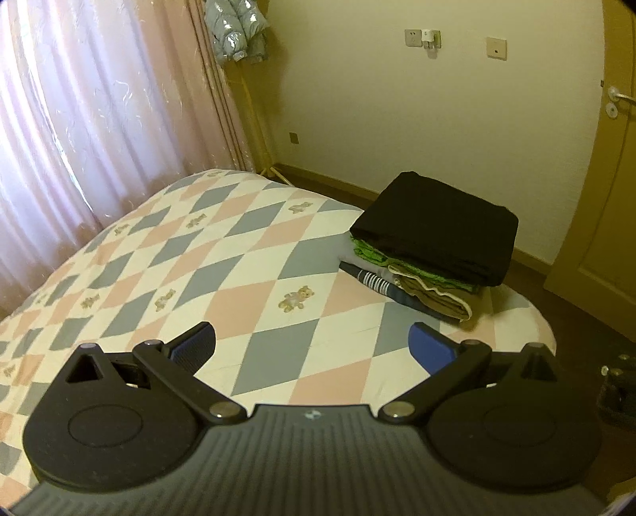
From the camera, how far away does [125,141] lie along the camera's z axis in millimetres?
1419

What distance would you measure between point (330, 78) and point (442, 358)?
69.56 inches

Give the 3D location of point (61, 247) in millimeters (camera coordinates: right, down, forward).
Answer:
(-1561, -49, 1351)

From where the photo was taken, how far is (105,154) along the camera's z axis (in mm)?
1359

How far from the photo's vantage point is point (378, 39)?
1.135 metres

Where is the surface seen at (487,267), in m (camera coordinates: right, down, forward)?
(0.302, 0.021, 0.447)

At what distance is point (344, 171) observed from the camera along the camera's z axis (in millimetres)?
1945

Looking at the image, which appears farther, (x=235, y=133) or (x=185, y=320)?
(x=235, y=133)

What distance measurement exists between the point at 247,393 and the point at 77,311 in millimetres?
773

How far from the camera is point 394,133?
1465mm

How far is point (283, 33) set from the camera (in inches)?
57.95

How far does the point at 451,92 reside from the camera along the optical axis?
1.081 meters

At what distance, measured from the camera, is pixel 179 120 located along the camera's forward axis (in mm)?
1616

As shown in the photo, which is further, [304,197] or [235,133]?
[235,133]

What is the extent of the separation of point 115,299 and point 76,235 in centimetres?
102.3

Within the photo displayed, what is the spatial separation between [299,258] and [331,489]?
0.746m

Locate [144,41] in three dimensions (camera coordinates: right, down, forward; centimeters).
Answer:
(-100.5, -128.5, 120.6)

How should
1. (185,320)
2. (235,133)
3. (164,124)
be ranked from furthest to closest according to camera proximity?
(235,133) → (164,124) → (185,320)

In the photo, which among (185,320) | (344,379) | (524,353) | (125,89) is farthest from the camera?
(125,89)

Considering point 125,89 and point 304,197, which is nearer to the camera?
point 304,197

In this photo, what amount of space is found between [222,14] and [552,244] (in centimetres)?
210.1

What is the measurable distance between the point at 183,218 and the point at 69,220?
0.995 meters

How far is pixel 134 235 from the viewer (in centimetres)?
107.1
